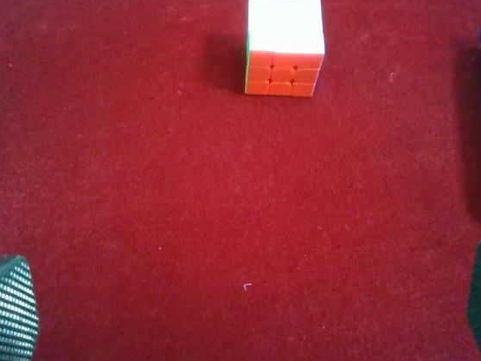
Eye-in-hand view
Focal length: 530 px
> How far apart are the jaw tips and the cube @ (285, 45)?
11 in
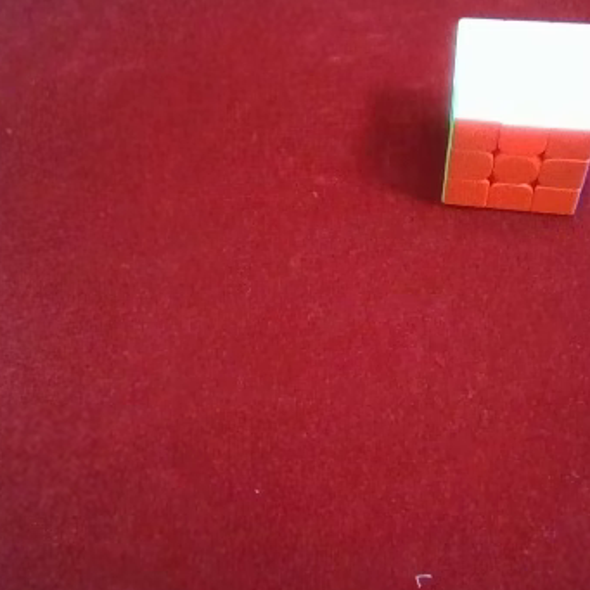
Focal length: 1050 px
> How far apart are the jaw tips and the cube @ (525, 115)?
12 in
